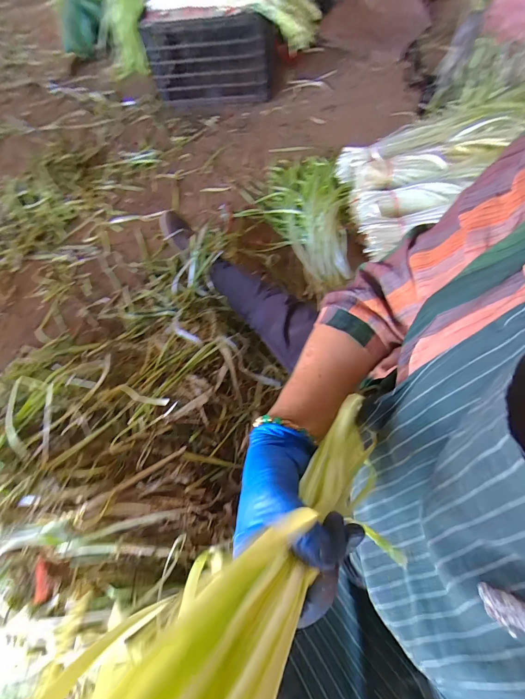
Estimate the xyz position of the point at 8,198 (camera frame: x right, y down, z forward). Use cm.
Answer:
(-92.0, -54.5, 111.1)

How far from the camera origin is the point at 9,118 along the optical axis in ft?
4.198

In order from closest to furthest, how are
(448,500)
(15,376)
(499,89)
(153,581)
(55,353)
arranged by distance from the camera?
1. (448,500)
2. (153,581)
3. (15,376)
4. (55,353)
5. (499,89)

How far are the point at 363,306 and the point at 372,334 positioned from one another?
0.029 meters

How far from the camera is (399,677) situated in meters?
0.281

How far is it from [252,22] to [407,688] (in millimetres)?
1622

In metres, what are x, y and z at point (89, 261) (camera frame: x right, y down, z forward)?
(-0.570, -0.291, 1.012)

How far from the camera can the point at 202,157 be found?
3.930 feet

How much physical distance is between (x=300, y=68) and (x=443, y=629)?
1791 millimetres

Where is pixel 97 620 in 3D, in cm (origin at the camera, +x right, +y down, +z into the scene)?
(-22.7, 37.3, 42.3)

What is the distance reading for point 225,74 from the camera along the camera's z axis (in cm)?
119.5

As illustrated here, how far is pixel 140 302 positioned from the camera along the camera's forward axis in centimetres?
91.5

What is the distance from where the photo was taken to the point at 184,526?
49.2cm

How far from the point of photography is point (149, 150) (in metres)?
1.182

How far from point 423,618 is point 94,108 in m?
1.783

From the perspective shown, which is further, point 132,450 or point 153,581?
point 132,450

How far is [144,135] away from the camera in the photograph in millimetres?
1228

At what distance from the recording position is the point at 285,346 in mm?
594

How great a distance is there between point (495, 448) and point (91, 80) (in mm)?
1781

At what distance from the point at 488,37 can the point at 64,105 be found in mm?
1540

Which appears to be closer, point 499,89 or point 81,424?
point 81,424

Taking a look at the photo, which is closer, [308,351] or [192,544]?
[308,351]

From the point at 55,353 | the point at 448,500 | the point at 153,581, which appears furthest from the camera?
the point at 55,353
